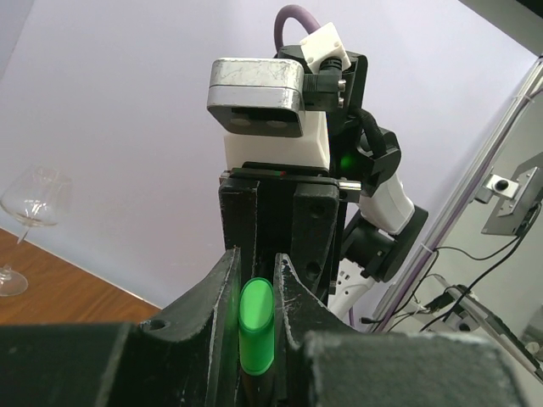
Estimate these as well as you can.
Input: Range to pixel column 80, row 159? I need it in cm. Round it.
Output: It's 75 centimeters away.
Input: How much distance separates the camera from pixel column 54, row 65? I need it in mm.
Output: The camera is 721 millimeters from pixel column 54, row 65.
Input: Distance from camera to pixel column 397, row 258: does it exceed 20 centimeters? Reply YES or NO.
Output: YES
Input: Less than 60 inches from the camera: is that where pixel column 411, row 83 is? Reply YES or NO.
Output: YES
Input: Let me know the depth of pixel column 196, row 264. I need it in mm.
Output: 799 millimeters, roughly.
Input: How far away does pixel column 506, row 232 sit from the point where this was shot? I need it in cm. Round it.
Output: The camera is 70 centimeters from pixel column 506, row 232.
